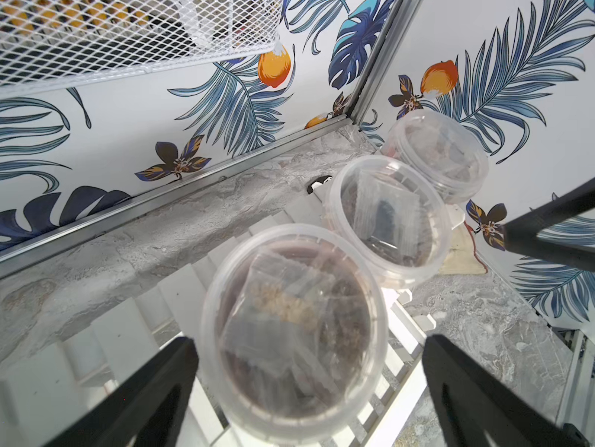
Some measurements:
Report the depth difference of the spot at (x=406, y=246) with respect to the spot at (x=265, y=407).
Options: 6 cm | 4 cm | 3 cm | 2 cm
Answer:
4 cm
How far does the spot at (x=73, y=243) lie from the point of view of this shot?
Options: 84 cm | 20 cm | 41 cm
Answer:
41 cm
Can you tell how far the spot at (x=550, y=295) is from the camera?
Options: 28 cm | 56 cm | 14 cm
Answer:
56 cm
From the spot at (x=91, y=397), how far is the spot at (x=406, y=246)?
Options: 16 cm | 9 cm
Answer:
16 cm
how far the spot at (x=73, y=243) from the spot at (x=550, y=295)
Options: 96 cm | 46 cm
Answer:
96 cm
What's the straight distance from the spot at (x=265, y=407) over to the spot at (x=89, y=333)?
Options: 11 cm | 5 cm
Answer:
11 cm
